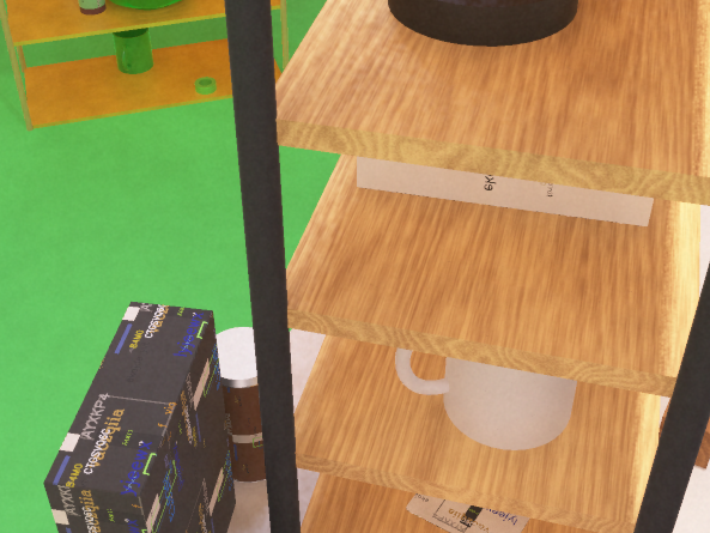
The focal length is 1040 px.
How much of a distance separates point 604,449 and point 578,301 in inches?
5.33

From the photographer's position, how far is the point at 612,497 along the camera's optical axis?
67.5cm

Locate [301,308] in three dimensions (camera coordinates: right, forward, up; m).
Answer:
(-0.032, 0.617, -0.025)

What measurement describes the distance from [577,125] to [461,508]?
0.398 m

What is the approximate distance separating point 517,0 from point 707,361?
219mm

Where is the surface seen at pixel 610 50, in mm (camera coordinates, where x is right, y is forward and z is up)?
(141, 585, 120)

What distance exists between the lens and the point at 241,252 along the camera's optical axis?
6.836 feet

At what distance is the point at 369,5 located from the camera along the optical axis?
63.0cm

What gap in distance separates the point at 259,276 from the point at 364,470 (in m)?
0.177

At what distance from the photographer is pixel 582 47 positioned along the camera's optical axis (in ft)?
1.930

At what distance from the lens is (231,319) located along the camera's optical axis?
6.344 ft

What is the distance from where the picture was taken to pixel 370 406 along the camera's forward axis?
2.406 ft

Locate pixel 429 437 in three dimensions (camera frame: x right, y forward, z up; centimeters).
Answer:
(5.0, 71.2, -11.6)

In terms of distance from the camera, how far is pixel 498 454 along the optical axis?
70.1 cm

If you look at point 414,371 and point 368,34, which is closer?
point 368,34

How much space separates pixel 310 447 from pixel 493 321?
0.565 ft

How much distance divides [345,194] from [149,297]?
1337 millimetres

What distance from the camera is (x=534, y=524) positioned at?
2.679ft

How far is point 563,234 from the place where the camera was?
0.671 m
